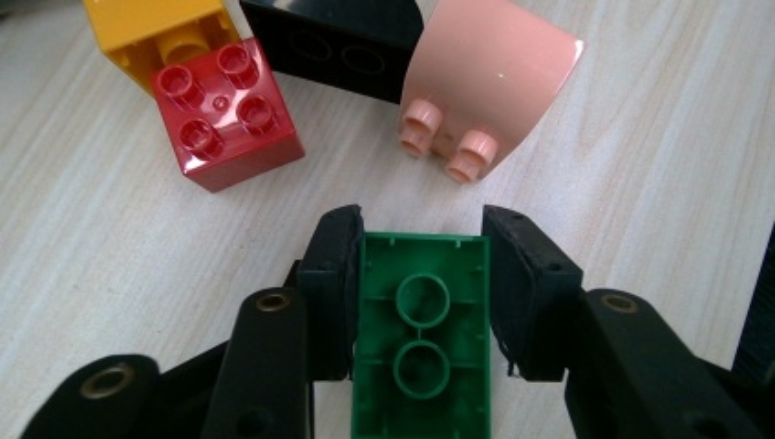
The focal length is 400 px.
### If this image were projected onto a thin screen and watched from behind the screen, would the black brick near column 339, row 42 appear to the right or left of the yellow brick near column 150, row 32?
Left.

### If the yellow brick near column 150, row 32 were turned to face toward the black brick near column 339, row 42, which way would it face in the image, left or right?
Right.

### As a shutter curtain closes across the frame starting from the left, which is hidden last, the red brick near column 227, row 114 or the pink curved brick near column 483, row 81?
The pink curved brick.

### From the camera's perspective, is 'to the left of the red brick near column 227, row 114' a wrong description of where the pink curved brick near column 483, row 81 is?
Yes.

